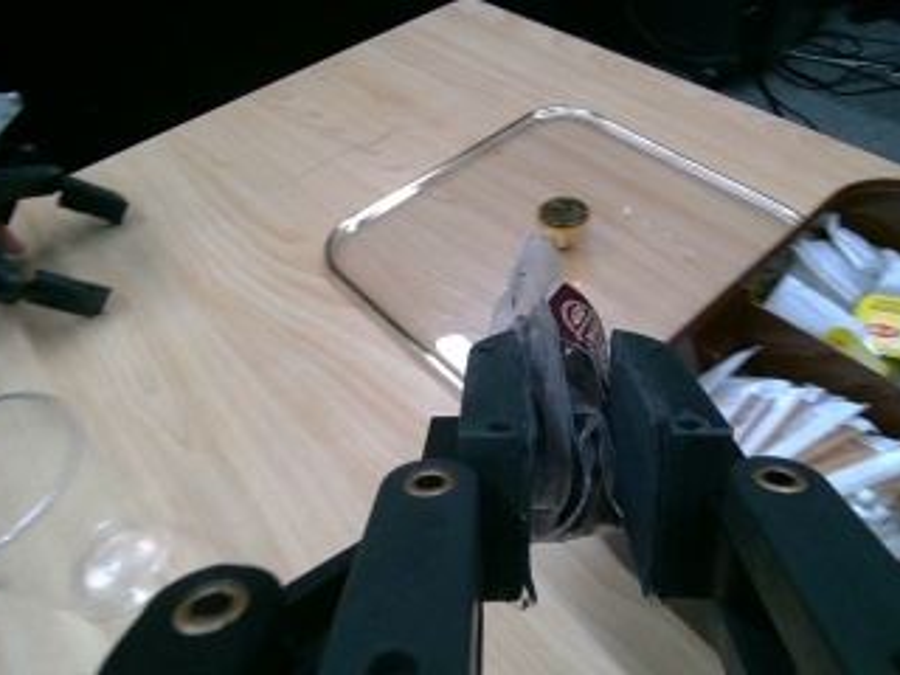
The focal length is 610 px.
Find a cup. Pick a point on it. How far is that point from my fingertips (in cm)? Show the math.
Where the fingertips would meet: pixel (561, 384), depth ≈ 11.2 cm
Cup: pixel (35, 527), depth ≈ 20.2 cm
Ahead = object depth − fingertip depth = 20.2 − 11.2 = 9.0 cm
Right of the fingertips ≈ -16.9 cm
Down from the fingertips ≈ 5.5 cm
Total distance = √(ahead² + right² + down²) = √(9.0² + (-16.9)² + 5.5²) = 19.9 cm
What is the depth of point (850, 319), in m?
0.291
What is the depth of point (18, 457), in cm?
24.6
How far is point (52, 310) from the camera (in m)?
0.397
